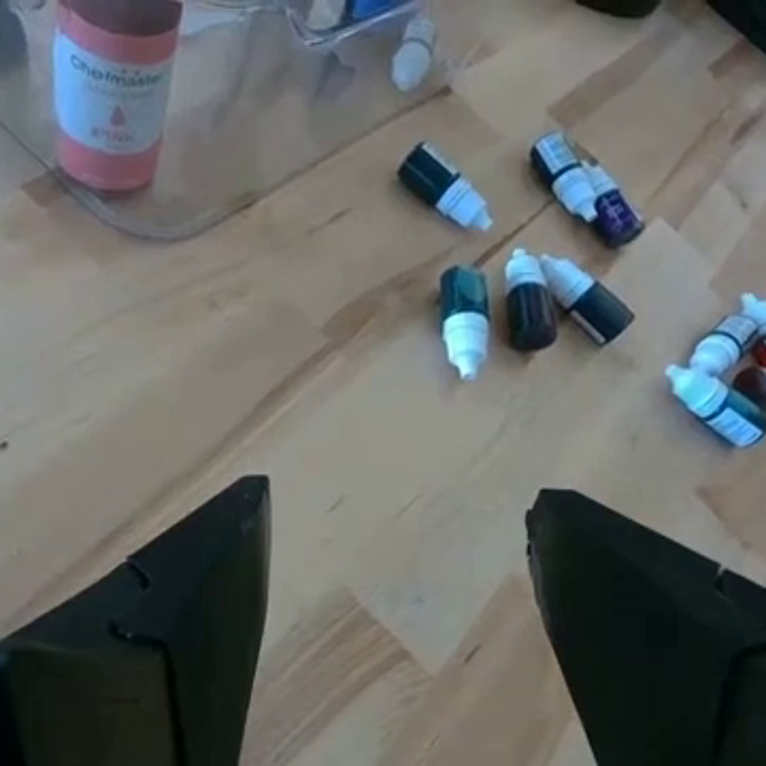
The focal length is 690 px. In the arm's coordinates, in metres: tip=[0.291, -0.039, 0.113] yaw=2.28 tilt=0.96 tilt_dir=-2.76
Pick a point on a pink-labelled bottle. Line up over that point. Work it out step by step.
Pink-labelled bottle: pixel (109, 96)
Where the gripper would land: (217, 638)
Offset right in the image ≈ -0.062 m
Offset up in the image ≈ 0.149 m
Image right, in the arm's axes = (cos(yaw), sin(yaw)) = (cos(2.28), sin(2.28)) = (-0.651, 0.759)
Image up, in the arm's axes = (-sin(yaw), cos(yaw)) = (-0.759, -0.651)
Move = offset right * image right + offset up * image up = -0.062 * (-0.651, 0.759) + 0.149 * (-0.759, -0.651) = (-0.073, -0.144) m
Target = tip + move = (0.291, -0.039) + (-0.073, -0.144) = (0.218, -0.183) m
Length of the move = sqrt((-0.073)^2 + (-0.144)^2) = 0.161 m
Lined up already (within 0.02 m)? 0.161 >= 0.02, so no
